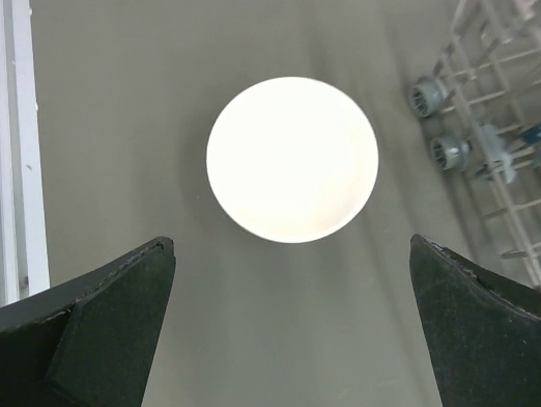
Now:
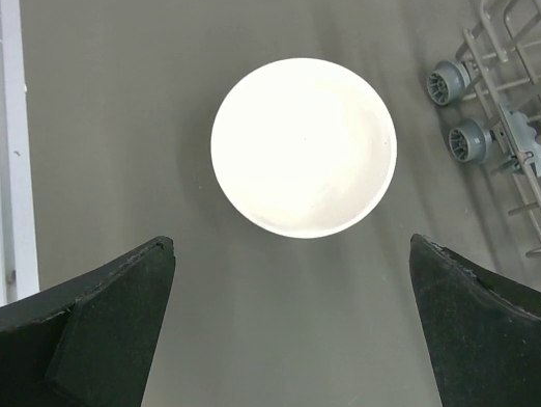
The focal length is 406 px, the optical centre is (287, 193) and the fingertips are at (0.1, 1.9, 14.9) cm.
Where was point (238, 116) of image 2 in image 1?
[233, 131]
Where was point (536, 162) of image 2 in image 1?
[505, 170]
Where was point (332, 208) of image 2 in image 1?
[320, 214]
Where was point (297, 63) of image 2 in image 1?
[287, 82]
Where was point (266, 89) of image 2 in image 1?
[258, 106]
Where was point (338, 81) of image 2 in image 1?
[325, 97]
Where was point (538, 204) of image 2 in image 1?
[507, 209]
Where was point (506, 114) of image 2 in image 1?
[476, 127]
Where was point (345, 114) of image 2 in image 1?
[332, 127]
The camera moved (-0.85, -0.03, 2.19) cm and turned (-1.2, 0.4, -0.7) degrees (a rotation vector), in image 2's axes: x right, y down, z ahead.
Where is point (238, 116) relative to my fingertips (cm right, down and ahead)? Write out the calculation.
In image 1: (233, 131)
Lens distortion: small
With the camera's turn undone = (233, 131) rotated by (1.2, -0.4, 0.7) degrees = (231, 122)
Shift in x = 231 - 238 = -7 px, too small to triangulate
Depth by eye ~ 27.1 cm
Right of the camera = (x - centre x) * depth / focal length = (238 - 287) * 27.1 / 406 = -3.3 cm
Down from the camera = (y - centre y) * depth / focal length = (116 - 193) * 27.1 / 406 = -5.1 cm
Offset = (right, down, depth) - fingertips = (-3.3, -5.1, 27.1) - (0.1, 1.9, 14.9) = (-3.4, -7.0, 12.2) cm
Between the fingers? no
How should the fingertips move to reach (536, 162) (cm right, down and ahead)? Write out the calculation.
In image 1: (505, 170)
Lens distortion: small
With the camera's turn undone = (505, 170) rotated by (1.2, -0.4, 0.7) degrees = (502, 164)
Shift in x = 502 - 536 = -34 px
Pixels from centre = 502 - 287 = 215 px
Depth = (focal length * move right - pixels from centre * move ahead) / shift = (406 * (-0.85) - 215 * 2.19) / (-34) = (-345.1 - 470.85) / (-34) = -815.95 / (-34) = 24.0 cm
Right of the camera ~ 14.9 cm
Down from the camera ~ -1.9 cm
Offset = (right, down, depth) - fingertips = (14.9, -1.9, 24.0) - (0.1, 1.9, 14.9) = (14.8, -3.8, 9.1) cm
Between the fingers? no
